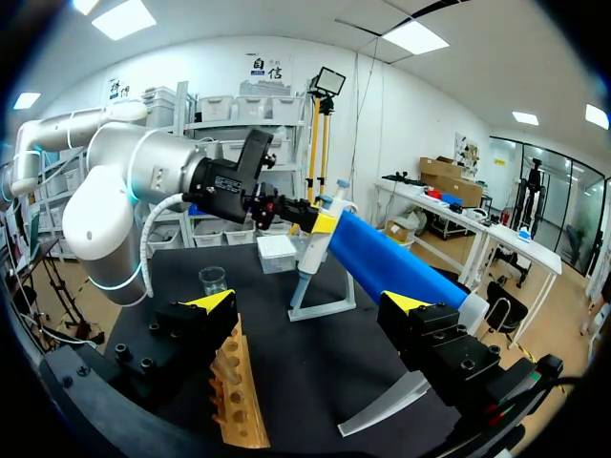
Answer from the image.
What's the distance to pixel 333,324 from the camera position? (Unit: centimeters) Round it. Don't use digits.
Forty-one centimetres.

How far is pixel 216,76 from where the picture was taken? (Unit: centimeters) Round it. Don't use digits.
One hundred sixty-six centimetres.

Which would the camera see as farther away: pixel 420,121 or pixel 442,254?
Pixel 420,121.

How far does the camera sit from pixel 267,159? (Unit: centimeters) Round it. Don't use digits.
Twenty-three centimetres.

Depth check: which is nearer the camera, pixel 469,323 or pixel 294,194?
Pixel 469,323.

If you stretched a string from pixel 294,194 straight to pixel 469,323, how long would it be? (Unit: centimeters) Round it. Don't use digits.
Two hundred thirty-two centimetres.

